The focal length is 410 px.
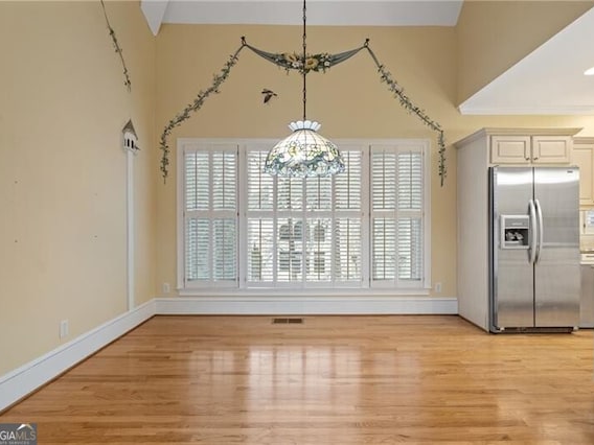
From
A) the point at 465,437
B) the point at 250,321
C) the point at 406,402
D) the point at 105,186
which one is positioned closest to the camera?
the point at 465,437

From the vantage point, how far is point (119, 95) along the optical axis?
429 cm

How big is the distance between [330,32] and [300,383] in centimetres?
437

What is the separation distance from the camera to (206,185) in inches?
209

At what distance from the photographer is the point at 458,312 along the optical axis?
523 centimetres

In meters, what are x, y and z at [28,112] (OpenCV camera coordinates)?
(-1.85, -0.76, 2.86)

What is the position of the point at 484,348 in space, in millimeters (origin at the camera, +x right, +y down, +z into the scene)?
(1808, 1213, 3878)

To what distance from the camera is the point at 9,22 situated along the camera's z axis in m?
2.68

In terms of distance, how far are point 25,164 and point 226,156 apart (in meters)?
2.68

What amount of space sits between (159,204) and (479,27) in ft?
14.6

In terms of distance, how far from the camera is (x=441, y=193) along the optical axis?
17.4ft

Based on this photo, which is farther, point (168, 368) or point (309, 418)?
point (168, 368)

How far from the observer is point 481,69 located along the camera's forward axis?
15.1 ft

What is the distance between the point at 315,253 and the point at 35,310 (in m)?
3.17

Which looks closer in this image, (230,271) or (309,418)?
(309,418)

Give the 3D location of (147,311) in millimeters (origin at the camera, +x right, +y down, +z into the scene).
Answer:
(-1836, 1103, 5068)

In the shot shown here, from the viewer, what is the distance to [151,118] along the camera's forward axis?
5221mm

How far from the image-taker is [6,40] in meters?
2.65

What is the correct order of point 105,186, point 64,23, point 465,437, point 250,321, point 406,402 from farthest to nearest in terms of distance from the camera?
point 250,321
point 105,186
point 64,23
point 406,402
point 465,437

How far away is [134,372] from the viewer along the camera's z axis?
329cm

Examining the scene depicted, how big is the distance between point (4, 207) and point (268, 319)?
3147 mm

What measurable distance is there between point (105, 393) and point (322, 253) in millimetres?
3047
